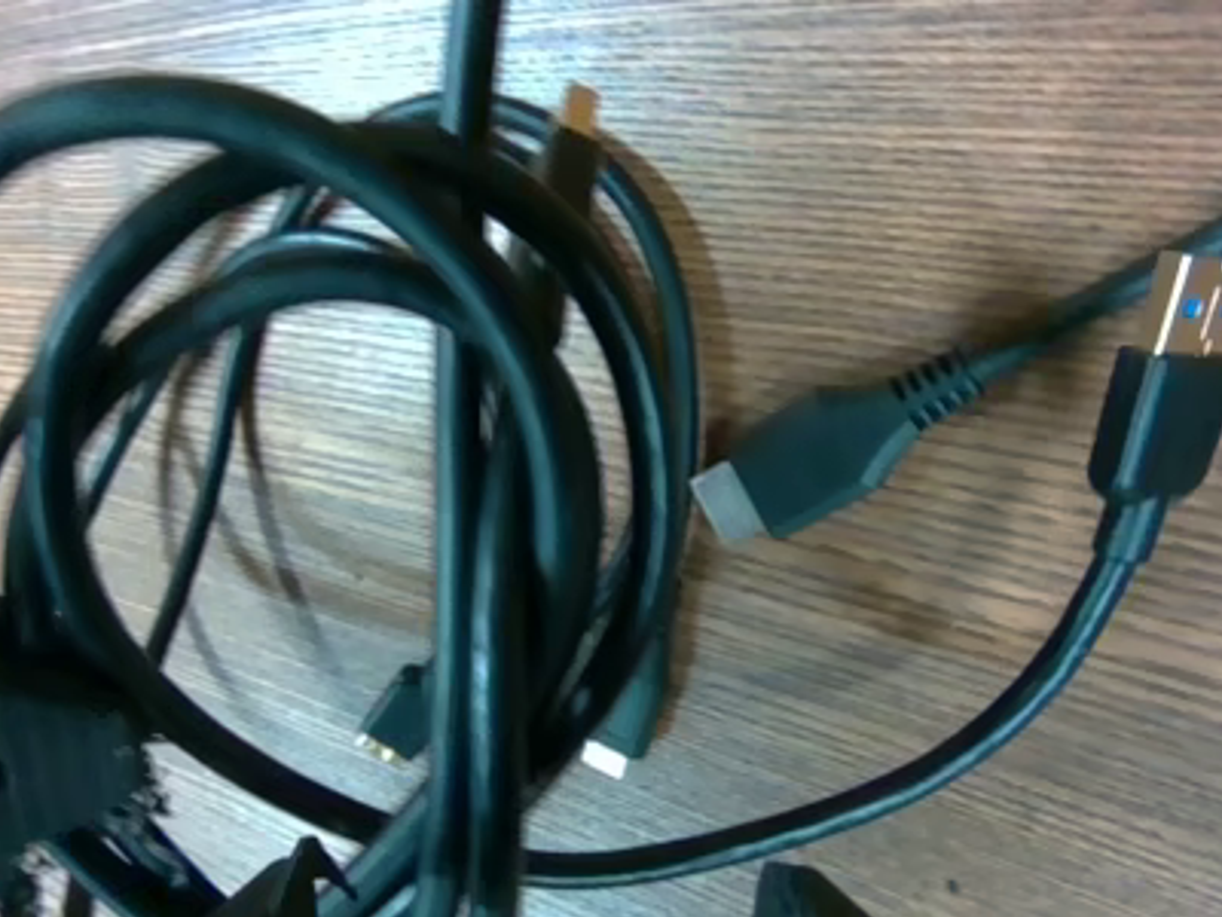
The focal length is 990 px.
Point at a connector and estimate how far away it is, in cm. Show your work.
Pixel: (820, 453)
Opposite edges: (706, 515), (969, 373)
Apparent size = √((969 − 706)² + (515 − 373)²) = 299 px
Actual size ≈ 5.1 cm
Distance from the camera = focal length × actual size / apparent size = 990 × 5.1 / 299 = 16.9 cm
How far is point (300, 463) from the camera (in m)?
0.246
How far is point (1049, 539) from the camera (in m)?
0.163
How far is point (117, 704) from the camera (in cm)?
12.0
